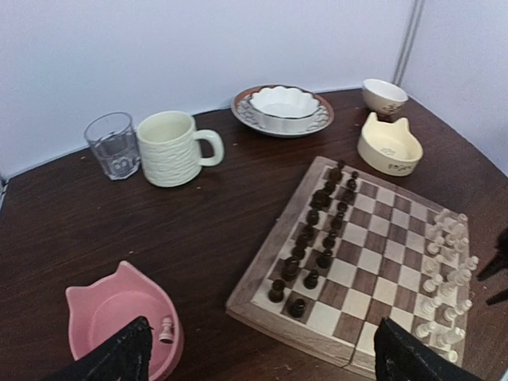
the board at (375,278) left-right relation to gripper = right
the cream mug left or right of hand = left
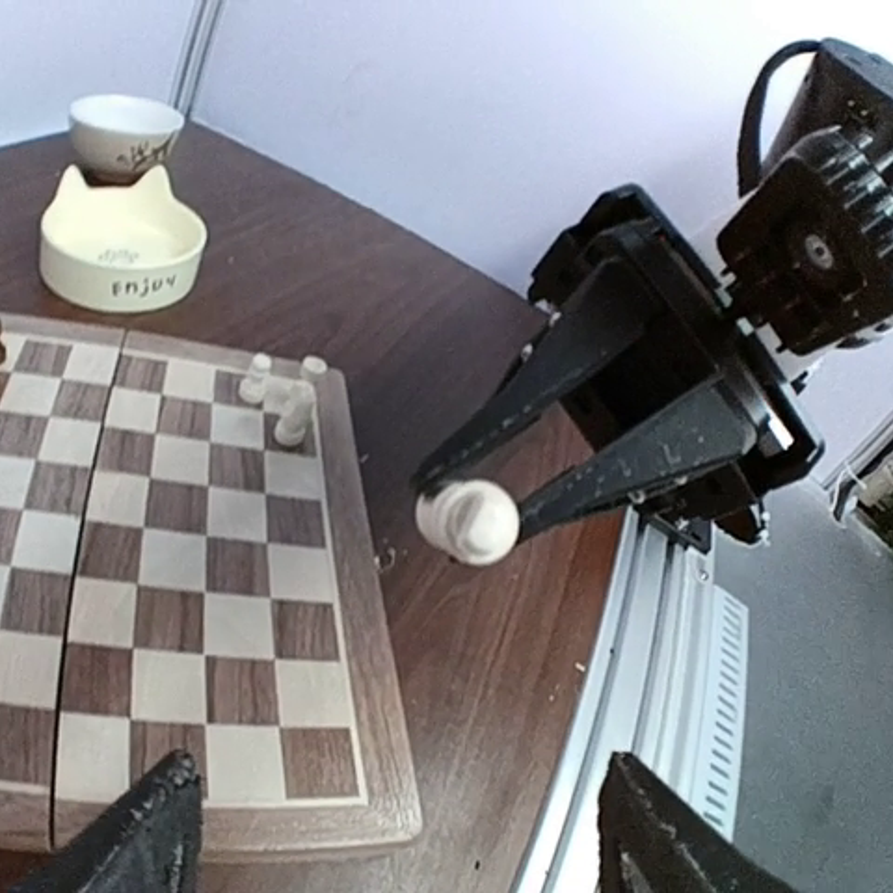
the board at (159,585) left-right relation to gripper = left
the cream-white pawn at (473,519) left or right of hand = right
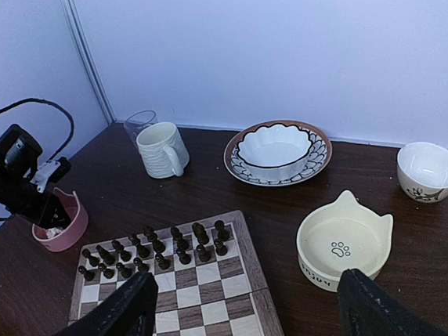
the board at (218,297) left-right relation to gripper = left
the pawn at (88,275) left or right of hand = left
